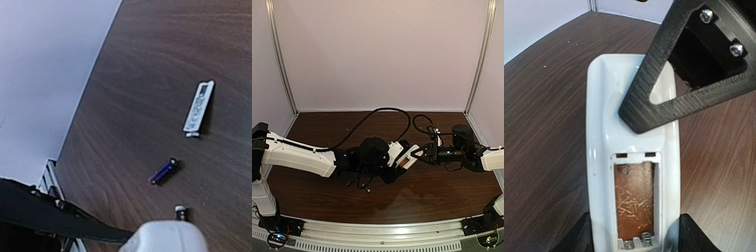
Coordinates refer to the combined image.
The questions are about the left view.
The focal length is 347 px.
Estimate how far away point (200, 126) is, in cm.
35.1
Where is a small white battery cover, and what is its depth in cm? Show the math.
Position in the image: (199, 108)
Edge pixels: (189, 137), (206, 82)
Size in the image = sqrt((206 - 189)^2 + (137 - 82)^2) = 58 px
True size ≈ 6.2 cm
Distance = focal length * true size / size in the image = 347 * 6.2 / 58 = 37.1 cm
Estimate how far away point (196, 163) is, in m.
0.339
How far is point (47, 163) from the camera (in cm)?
79.1
